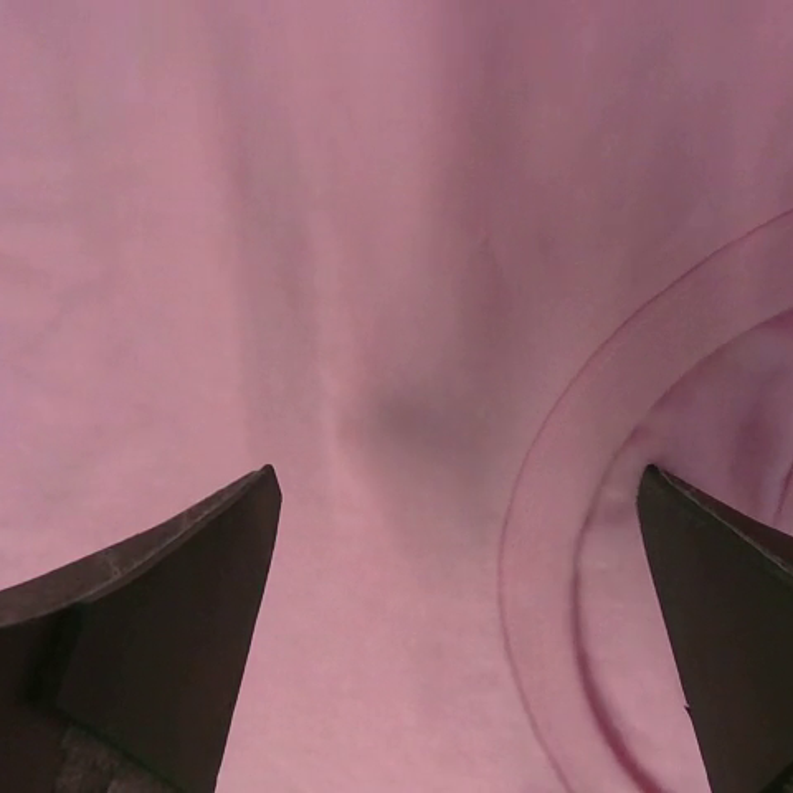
Query: Tell me whether the jaws would still fall short of the pink cloth at 453,260 once pushed 0.02 m along their axis. Yes or no?
Result: yes
Query: Is my end effector aligned on the pink cloth at 453,260 inside 0.02 m? Yes or no?
Result: no
